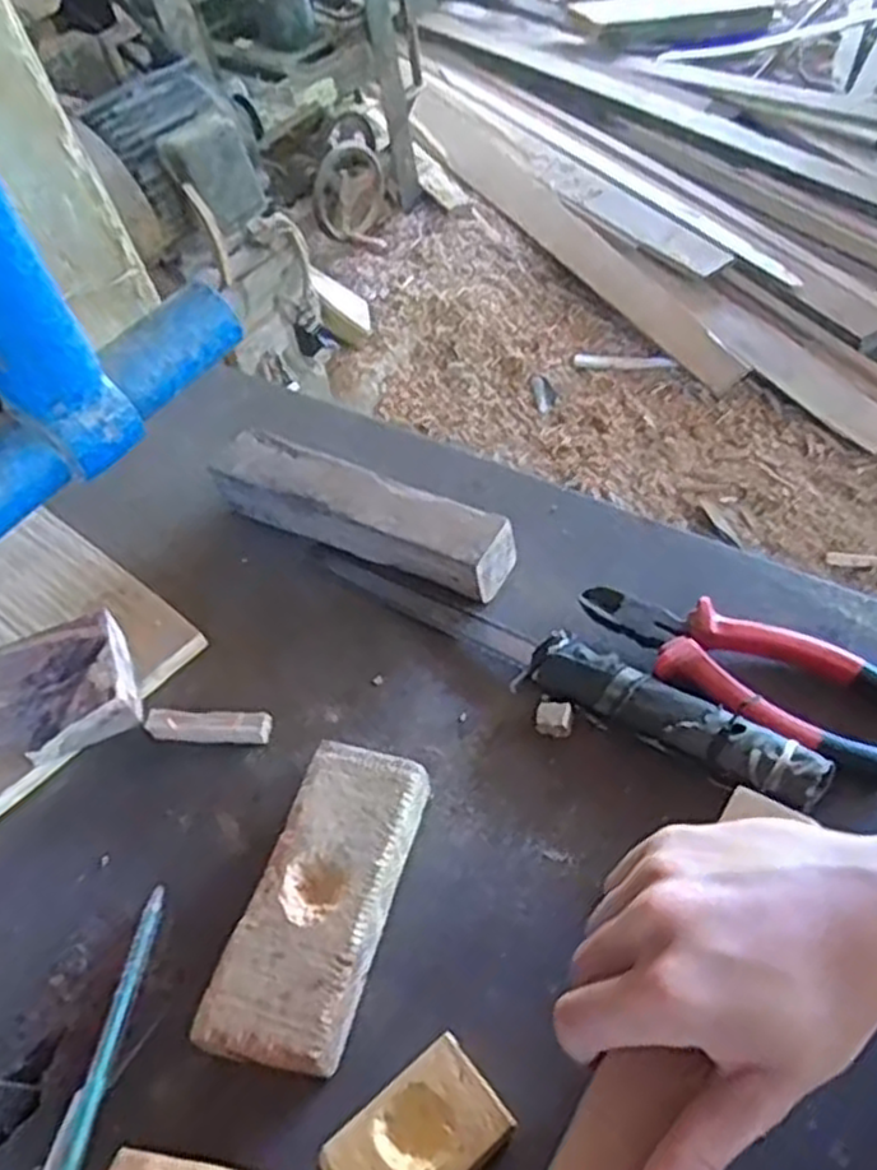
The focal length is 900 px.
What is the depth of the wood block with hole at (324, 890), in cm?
40.8
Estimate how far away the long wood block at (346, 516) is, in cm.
54.7
